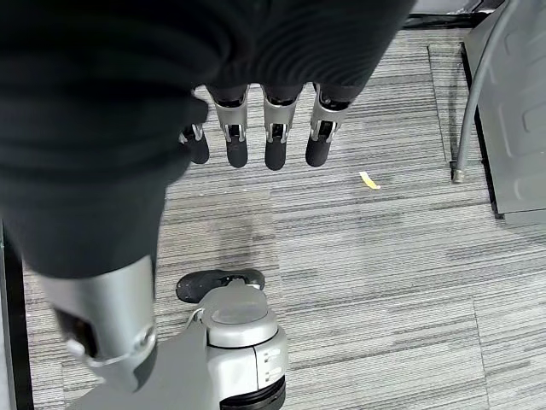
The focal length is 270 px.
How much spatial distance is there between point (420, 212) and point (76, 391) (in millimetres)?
894

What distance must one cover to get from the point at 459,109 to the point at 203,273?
78.9 cm

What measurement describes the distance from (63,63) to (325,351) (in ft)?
2.31

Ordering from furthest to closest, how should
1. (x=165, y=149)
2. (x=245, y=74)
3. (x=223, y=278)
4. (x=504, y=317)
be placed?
(x=504, y=317) → (x=223, y=278) → (x=245, y=74) → (x=165, y=149)

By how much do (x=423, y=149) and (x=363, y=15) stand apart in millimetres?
758

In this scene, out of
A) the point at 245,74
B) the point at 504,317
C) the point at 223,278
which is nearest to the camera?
the point at 245,74

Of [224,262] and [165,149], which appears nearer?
[165,149]

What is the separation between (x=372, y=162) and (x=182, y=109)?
70.4 centimetres

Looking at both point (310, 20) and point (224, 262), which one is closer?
point (310, 20)

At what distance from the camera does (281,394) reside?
0.29 meters

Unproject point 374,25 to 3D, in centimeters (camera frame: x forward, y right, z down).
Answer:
(7.4, 3.2, -5.3)

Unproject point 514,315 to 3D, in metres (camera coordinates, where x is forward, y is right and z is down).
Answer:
(0.669, 0.640, 0.245)

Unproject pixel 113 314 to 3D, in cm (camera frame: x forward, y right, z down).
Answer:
(6.7, -3.6, 2.4)

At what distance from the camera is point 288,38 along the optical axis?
7.5 centimetres

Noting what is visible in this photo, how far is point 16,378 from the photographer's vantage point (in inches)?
20.84

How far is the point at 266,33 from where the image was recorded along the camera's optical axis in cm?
7.2

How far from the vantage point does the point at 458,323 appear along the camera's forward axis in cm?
65.9

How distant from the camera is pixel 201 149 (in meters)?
0.18

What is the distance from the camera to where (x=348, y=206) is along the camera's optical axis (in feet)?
2.21

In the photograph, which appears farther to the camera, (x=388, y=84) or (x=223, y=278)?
(x=388, y=84)

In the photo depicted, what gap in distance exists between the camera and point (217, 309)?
31.0cm

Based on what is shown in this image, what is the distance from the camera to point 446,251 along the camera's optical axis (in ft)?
2.22
